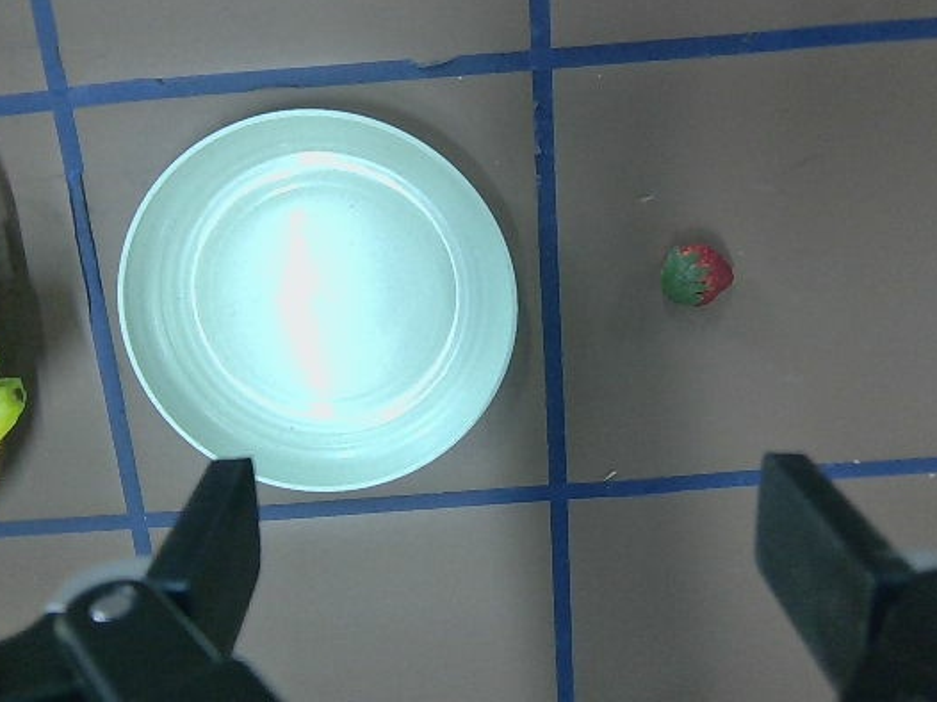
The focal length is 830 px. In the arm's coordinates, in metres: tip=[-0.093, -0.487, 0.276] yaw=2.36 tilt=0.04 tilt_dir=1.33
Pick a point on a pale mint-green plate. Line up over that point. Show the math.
Pale mint-green plate: at (316, 302)
Spot straight below the gripper: (472, 227)
Offset right in the picture ≈ -0.081 m
Offset up in the picture ≈ -0.040 m
Picture right, in the arm's axes = (cos(yaw), sin(yaw)) = (cos(2.36), sin(2.36)) = (-0.710, 0.704)
Picture up, in the arm's axes = (-sin(yaw), cos(yaw)) = (-0.704, -0.710)
Move = offset right * picture right + offset up * picture up = -0.081 * (-0.710, 0.704) + (-0.040) * (-0.704, -0.710) = (0.086, -0.029) m
New position = tip + move = (-0.093, -0.487) + (0.086, -0.029) = (-0.007, -0.516) m
Distance to move = sqrt(0.086^2 + (-0.029)^2) = 0.091 m
Lined up before the move (within 0.02 m)? 0.091 >= 0.02, so no
